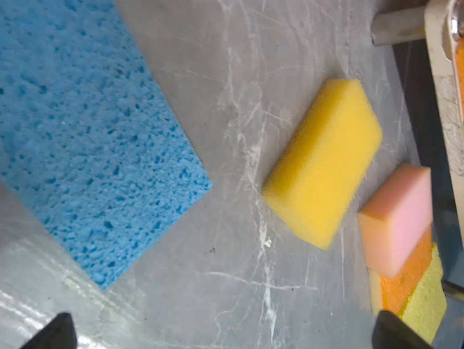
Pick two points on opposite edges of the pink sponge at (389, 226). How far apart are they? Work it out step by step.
True span ≈ 11.6 cm
Opposite edges: (366, 261), (428, 168)
Span in the image = √((428 - 366)² + (261 - 168)²) = 112 px
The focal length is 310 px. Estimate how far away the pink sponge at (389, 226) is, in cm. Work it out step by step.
Distance from the camera = focal length · true span / span in the image = 310 · 11.6 / 112 = 32.1 cm
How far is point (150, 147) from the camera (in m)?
0.15
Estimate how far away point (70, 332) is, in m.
0.09
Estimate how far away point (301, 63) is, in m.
0.23
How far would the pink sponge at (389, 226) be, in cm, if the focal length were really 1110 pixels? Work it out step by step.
Distance from the camera = focal length · true span / span in the image = 1110 · 11.6 / 112 = 115.0 cm
